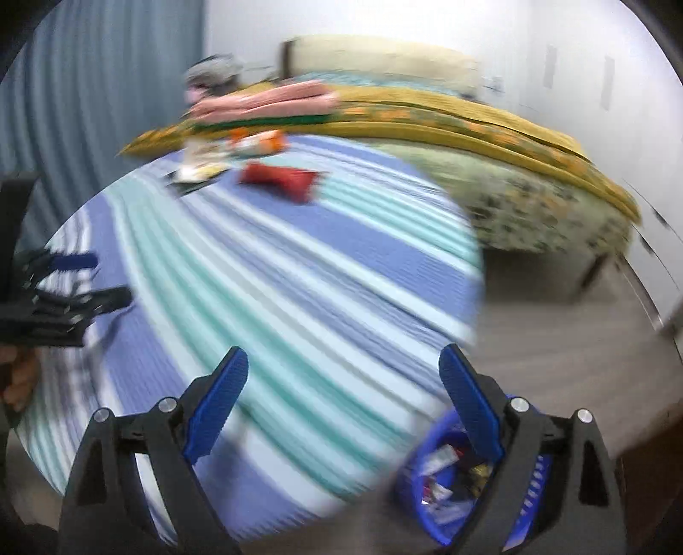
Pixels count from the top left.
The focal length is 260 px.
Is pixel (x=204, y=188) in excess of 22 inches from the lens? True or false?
false
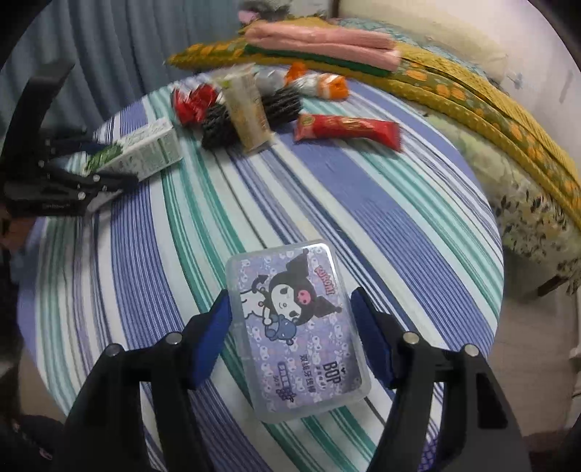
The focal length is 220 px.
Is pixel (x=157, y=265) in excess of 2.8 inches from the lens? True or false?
true
